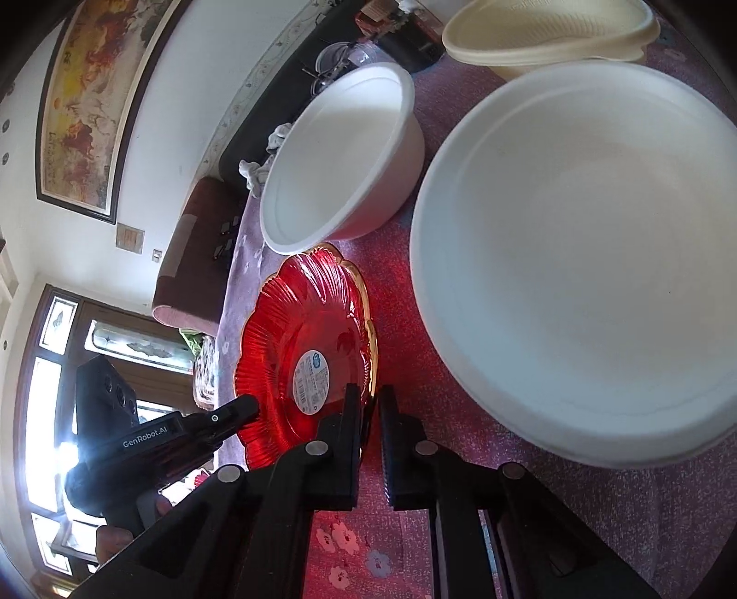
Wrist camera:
point [222, 426] depth from viewpoint: 17.9cm.
distance camera to point [148, 244]: 188.1cm.
point [470, 202] distance from viewpoint: 9.1cm.
depth to point [172, 417]: 14.8cm.
farthest of point [442, 525] and point [422, 210]: Point [422, 210].
point [560, 471] range from camera: 7.0cm.
